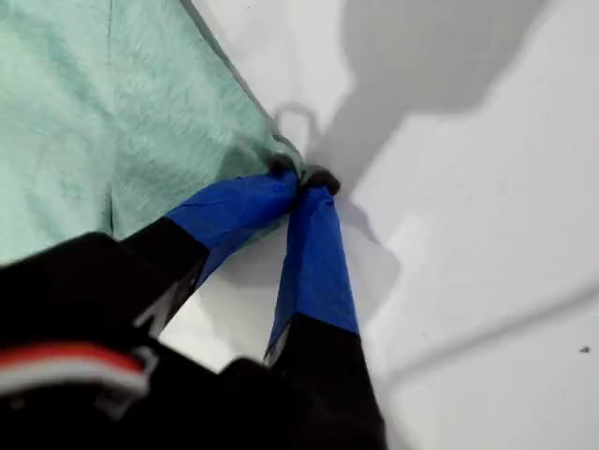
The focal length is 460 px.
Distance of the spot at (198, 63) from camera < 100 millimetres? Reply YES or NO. NO
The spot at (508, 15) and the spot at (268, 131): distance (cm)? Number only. 8.6
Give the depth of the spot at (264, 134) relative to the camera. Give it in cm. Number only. 17.3
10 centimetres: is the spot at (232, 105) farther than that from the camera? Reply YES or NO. YES
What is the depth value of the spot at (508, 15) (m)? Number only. 0.137
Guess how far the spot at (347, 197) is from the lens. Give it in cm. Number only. 17.8
